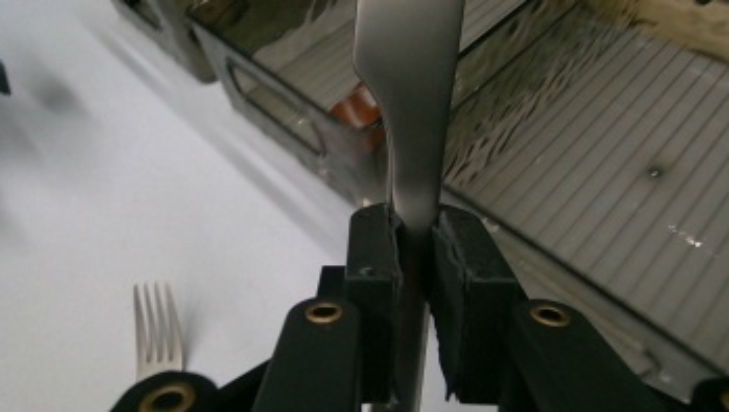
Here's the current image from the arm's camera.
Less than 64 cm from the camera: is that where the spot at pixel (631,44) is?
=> yes
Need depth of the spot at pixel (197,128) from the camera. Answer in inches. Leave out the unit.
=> 12.6
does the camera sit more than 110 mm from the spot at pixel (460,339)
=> no
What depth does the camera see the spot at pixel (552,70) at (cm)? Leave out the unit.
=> 26.2
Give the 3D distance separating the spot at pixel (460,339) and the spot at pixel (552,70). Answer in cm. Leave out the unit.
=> 23.4
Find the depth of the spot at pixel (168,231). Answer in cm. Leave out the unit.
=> 27.3
